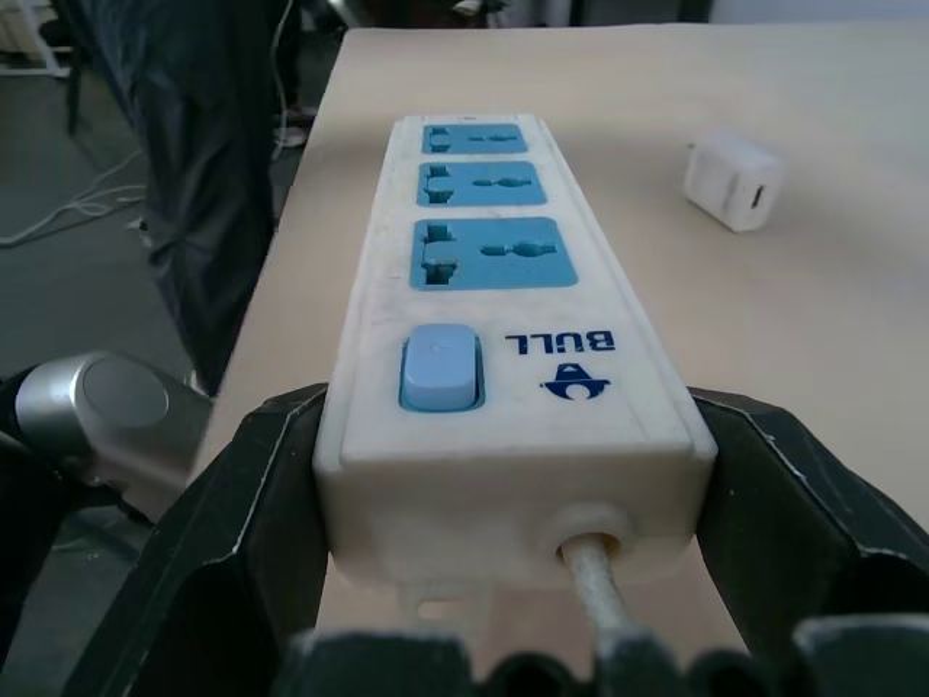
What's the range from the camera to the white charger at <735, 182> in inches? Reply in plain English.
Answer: The image puts the white charger at <735, 182> at a depth of 11.1 in.
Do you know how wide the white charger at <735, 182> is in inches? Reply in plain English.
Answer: The physical width of the white charger at <735, 182> comes out to 1.9 in.
